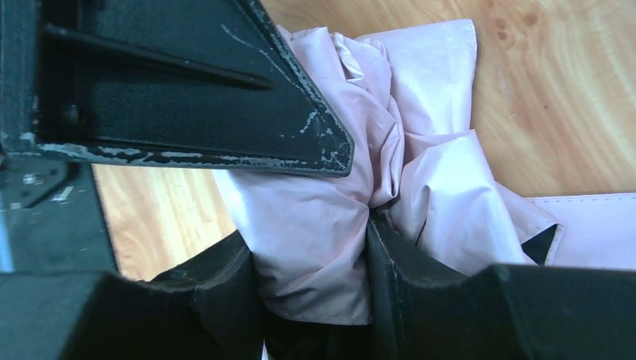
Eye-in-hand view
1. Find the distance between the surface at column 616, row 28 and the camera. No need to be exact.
Close to 120 mm.
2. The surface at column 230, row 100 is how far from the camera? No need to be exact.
Somewhere near 83 mm.
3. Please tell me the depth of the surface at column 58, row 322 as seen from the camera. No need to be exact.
The camera is 33 mm from the surface at column 58, row 322.
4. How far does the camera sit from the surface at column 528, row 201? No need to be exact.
The camera is 125 mm from the surface at column 528, row 201.
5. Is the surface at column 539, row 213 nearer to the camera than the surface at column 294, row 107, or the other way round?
Pretty sure it's the surface at column 294, row 107.
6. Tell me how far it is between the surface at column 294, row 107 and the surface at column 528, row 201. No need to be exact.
About 100 mm, straight-line.
